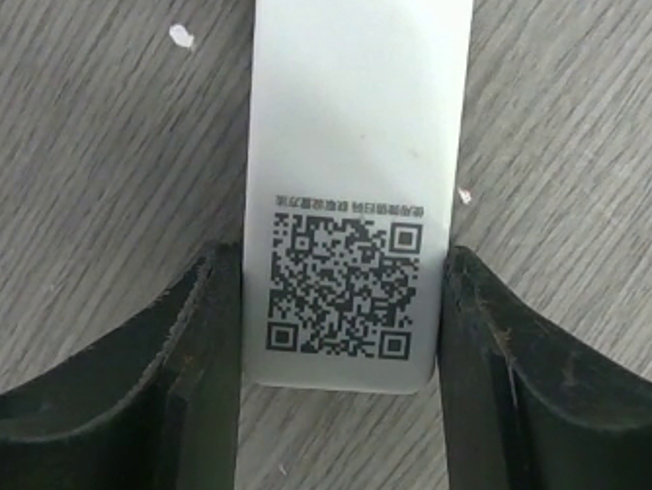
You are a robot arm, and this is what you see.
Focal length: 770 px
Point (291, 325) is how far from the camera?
Depth: 13.5 cm.
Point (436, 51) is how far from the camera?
Depth: 12.1 cm.
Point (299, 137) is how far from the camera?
Depth: 12.6 cm.
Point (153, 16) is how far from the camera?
Depth: 14.1 cm.
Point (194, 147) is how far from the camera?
Depth: 14.8 cm.
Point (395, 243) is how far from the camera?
Depth: 13.0 cm.
